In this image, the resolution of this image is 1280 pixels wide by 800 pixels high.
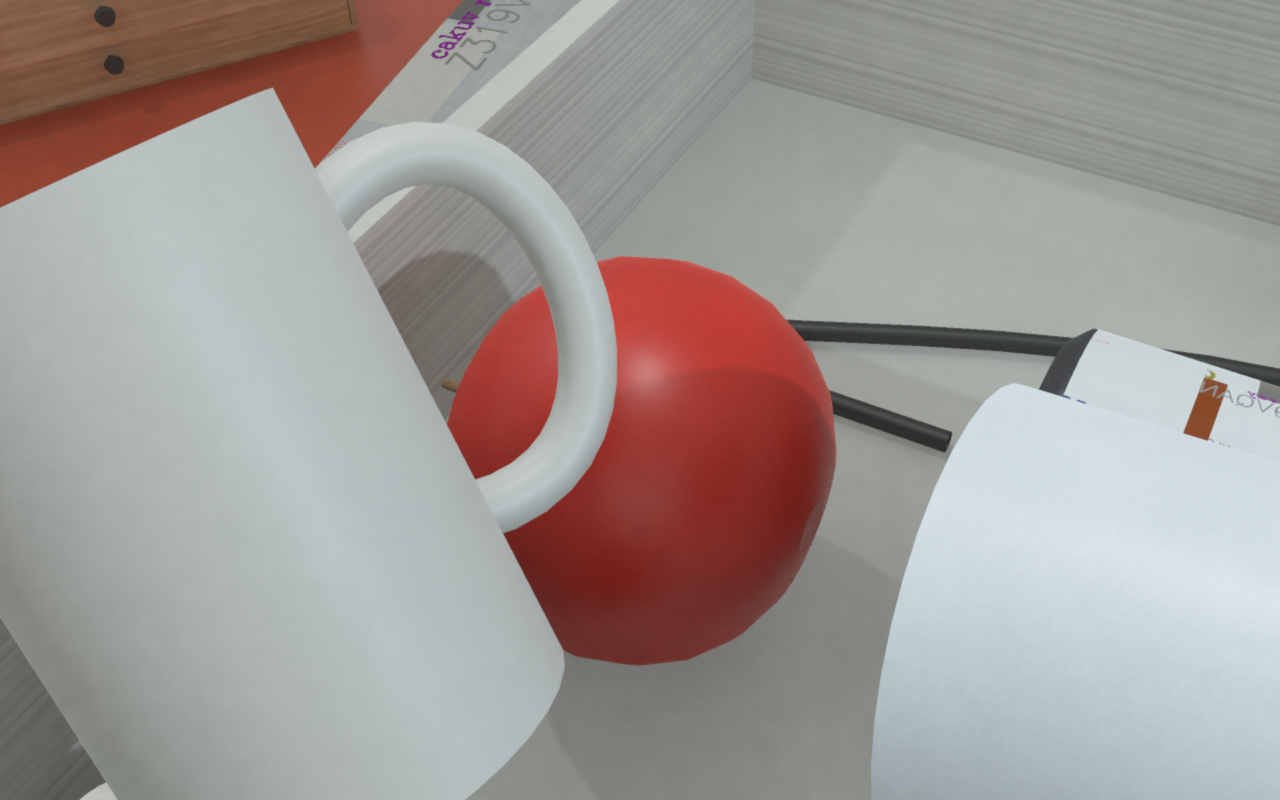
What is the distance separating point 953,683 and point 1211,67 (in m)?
0.27

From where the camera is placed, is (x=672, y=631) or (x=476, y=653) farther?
(x=672, y=631)

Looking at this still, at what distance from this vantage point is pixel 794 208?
42.5 centimetres

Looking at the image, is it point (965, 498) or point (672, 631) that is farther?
point (672, 631)

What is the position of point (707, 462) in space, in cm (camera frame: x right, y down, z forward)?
(1.2, 1.1, 25.5)

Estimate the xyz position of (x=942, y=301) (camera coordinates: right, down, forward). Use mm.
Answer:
(84, -27, 394)

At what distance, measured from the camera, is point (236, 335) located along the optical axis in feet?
0.59

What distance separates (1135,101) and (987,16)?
0.05 metres

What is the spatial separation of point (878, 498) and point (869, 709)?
0.06 metres

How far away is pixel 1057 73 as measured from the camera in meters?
0.42

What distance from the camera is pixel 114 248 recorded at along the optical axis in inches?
6.75

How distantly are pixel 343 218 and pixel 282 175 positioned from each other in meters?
0.02

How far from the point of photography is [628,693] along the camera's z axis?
30.4cm

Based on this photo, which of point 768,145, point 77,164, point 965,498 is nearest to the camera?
point 965,498

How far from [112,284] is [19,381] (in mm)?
16

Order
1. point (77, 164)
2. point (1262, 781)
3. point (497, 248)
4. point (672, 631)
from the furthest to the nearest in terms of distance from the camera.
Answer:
point (77, 164), point (497, 248), point (672, 631), point (1262, 781)

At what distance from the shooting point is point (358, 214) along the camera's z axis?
0.712 feet

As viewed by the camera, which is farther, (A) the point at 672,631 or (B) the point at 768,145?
(B) the point at 768,145

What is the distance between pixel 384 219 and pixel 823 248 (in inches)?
5.93

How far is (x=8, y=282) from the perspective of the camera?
169mm

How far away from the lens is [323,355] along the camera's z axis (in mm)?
188

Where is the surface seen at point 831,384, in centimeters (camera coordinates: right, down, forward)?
(5.0, -0.4, 37.1)

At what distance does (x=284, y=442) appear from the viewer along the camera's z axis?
18.3cm
